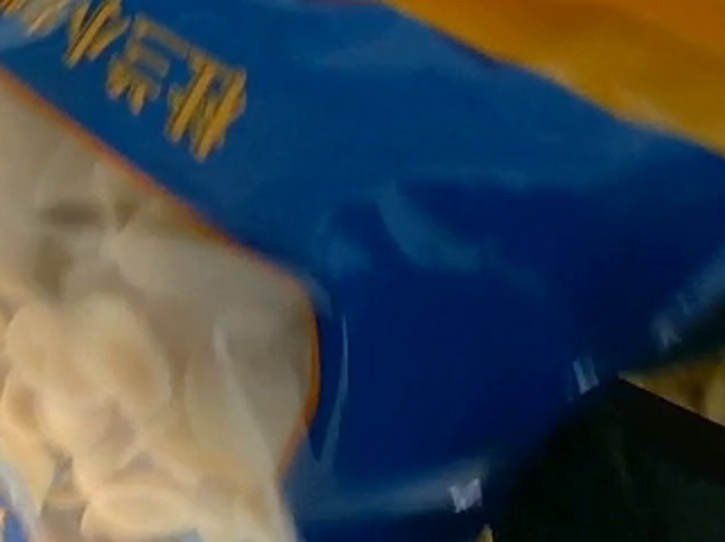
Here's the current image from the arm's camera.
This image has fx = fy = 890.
(1) Please find the distance between the bag at pixel column 362, row 333 and the gripper's fingertips.
A: 7 cm B: 10 cm C: 5 cm
Solution: C: 5 cm
